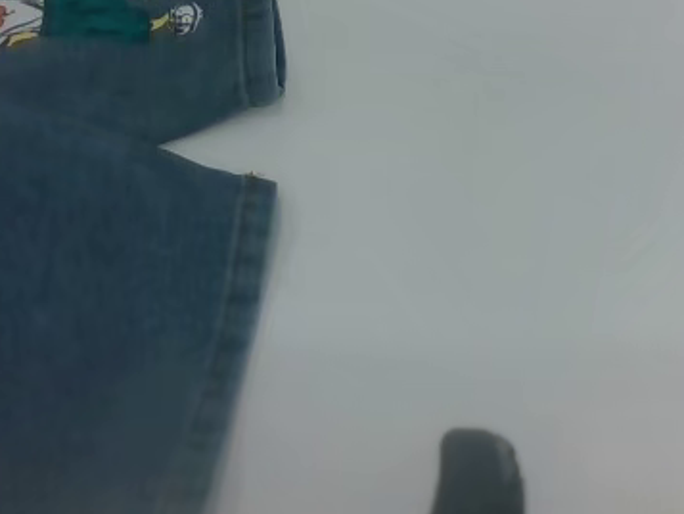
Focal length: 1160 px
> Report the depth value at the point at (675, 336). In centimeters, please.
49.4 cm
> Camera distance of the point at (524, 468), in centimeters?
45.7 cm
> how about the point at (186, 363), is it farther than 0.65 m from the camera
no
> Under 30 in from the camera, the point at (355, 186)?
yes
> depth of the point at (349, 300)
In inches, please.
19.8 in
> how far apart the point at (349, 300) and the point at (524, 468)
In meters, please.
0.103 m
